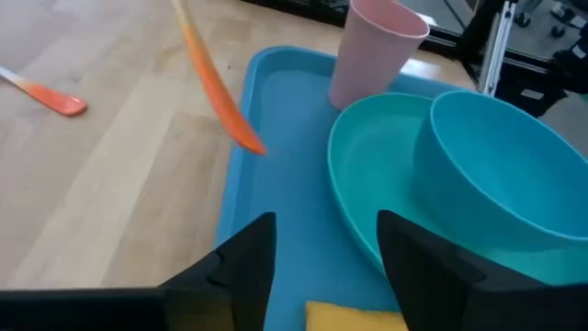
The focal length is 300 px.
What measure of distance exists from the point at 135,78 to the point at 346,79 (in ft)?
0.72

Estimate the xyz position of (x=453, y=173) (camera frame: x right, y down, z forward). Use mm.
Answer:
(110, 3, 206)

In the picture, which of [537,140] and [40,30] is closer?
[537,140]

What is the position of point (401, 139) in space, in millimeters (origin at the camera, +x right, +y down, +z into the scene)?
(115, -32, 323)

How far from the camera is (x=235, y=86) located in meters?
0.33

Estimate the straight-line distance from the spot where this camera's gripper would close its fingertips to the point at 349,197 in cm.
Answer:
15.1

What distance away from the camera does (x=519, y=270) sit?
251mm

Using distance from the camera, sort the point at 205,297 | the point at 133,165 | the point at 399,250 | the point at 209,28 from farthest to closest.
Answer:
1. the point at 209,28
2. the point at 133,165
3. the point at 399,250
4. the point at 205,297

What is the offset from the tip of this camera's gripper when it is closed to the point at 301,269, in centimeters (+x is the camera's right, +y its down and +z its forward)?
(-0.6, 5.4, 10.6)

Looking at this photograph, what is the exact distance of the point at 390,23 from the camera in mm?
314

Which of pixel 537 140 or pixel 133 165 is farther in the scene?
pixel 537 140

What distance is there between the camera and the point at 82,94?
0.888 ft

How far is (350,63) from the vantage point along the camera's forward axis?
1.005 ft

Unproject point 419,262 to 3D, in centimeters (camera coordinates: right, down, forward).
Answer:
(3.1, 2.4, 7.6)

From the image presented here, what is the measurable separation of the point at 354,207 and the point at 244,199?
91mm

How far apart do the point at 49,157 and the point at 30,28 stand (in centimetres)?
18.8

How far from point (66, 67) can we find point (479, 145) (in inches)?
16.32

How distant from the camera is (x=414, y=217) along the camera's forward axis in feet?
0.86

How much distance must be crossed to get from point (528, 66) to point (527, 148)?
39.3 centimetres

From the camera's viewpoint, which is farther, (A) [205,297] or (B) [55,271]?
(B) [55,271]

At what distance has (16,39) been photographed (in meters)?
0.29

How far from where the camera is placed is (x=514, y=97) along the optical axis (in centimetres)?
58.5

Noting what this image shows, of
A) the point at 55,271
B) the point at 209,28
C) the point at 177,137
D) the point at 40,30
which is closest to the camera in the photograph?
the point at 55,271

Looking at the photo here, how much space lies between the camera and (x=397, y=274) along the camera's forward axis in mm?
89

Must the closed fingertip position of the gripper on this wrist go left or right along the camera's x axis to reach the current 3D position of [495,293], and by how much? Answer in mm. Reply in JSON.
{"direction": "right", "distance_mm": 24}

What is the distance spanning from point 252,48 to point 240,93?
3.93 inches

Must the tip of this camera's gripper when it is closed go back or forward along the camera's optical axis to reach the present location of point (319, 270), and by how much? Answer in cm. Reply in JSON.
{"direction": "forward", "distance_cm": 10.9}
